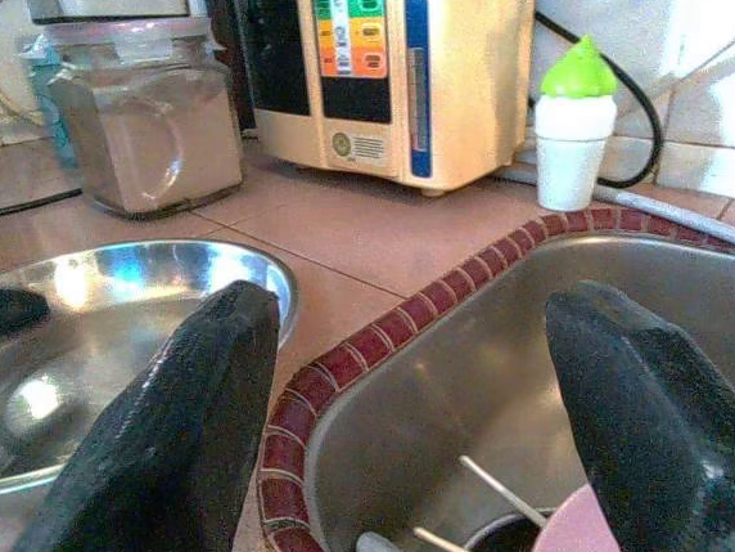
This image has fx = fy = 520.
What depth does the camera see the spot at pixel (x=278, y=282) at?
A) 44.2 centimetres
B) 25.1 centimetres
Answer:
B
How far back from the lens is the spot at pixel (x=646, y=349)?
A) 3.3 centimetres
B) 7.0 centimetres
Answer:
B
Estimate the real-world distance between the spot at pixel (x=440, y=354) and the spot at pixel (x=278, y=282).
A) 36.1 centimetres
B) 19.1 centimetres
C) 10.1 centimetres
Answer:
C
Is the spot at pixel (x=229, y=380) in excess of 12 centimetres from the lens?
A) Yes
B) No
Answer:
B
